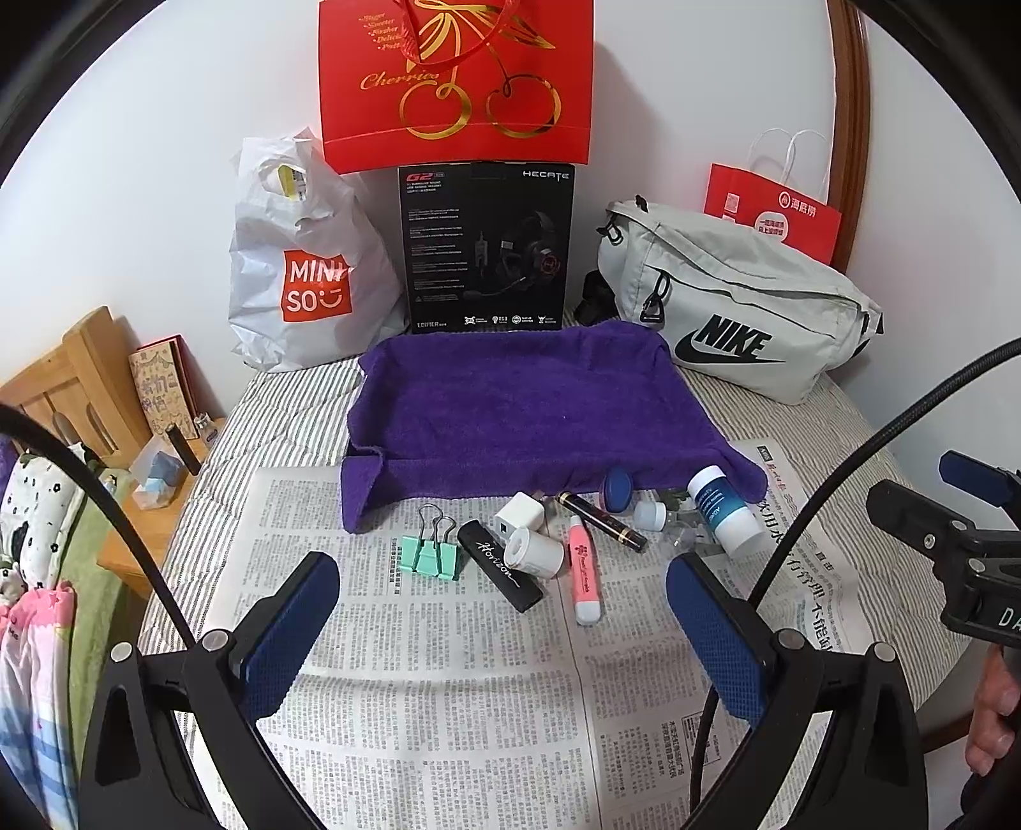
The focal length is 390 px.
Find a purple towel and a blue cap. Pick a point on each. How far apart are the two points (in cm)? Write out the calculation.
Purple towel: at (530, 407), depth ≈ 40.2 cm
Blue cap: at (618, 490), depth ≈ 28.6 cm
Offset in the image plane ≈ 9.3 cm
Depth offset = 40.2 - 28.6 = 11.6 cm
Total distance = √(offset in the image plane² + depth offset²) = √(9.3² + 11.6²) = 14.9 cm
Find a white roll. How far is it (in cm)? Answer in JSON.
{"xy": [535, 551], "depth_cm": 25.2}
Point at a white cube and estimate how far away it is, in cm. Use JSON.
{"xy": [521, 514], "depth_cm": 28.2}
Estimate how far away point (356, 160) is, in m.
0.34
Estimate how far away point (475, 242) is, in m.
0.44
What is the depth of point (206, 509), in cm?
30.1
